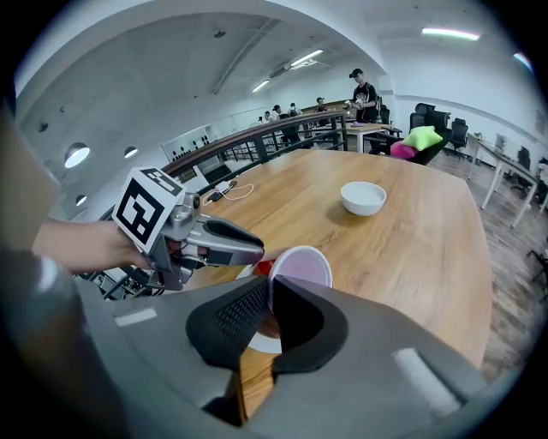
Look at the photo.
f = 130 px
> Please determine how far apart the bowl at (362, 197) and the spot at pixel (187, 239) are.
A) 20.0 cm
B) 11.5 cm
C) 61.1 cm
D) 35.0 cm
D) 35.0 cm
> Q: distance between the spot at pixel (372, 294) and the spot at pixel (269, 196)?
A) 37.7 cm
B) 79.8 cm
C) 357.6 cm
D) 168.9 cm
A) 37.7 cm
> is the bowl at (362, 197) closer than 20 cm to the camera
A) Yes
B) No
B) No
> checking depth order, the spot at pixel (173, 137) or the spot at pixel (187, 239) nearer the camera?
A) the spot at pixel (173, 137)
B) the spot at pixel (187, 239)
B) the spot at pixel (187, 239)
